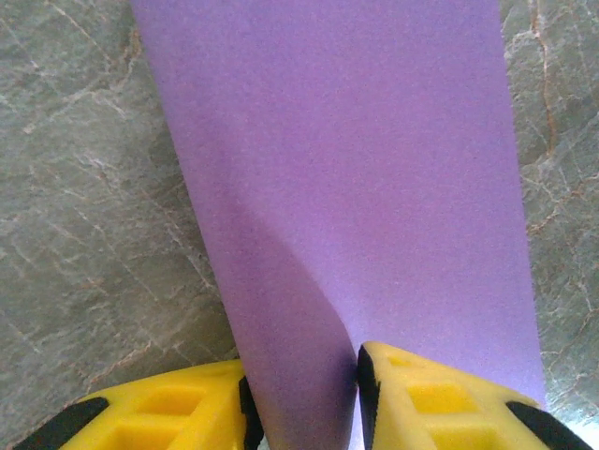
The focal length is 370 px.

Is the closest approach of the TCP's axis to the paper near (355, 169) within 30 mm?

no

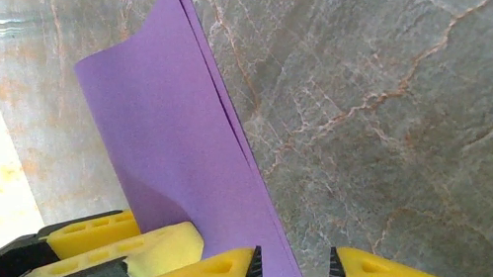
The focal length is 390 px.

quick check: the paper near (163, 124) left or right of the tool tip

left

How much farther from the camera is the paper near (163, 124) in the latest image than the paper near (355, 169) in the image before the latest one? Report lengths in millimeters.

84 mm

